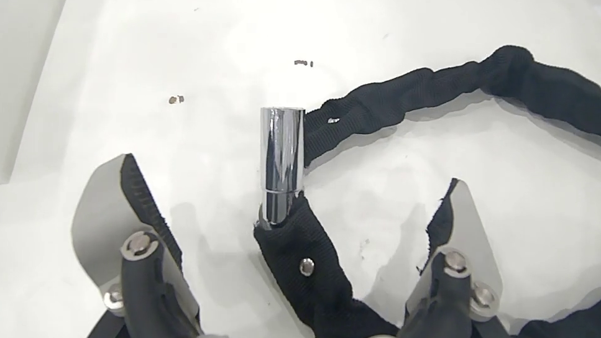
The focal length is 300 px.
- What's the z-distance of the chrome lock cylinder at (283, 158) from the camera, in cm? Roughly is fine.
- 12 centimetres.
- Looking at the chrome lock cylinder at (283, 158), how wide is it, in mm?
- 18 millimetres.
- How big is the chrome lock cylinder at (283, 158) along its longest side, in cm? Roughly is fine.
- 5 centimetres.
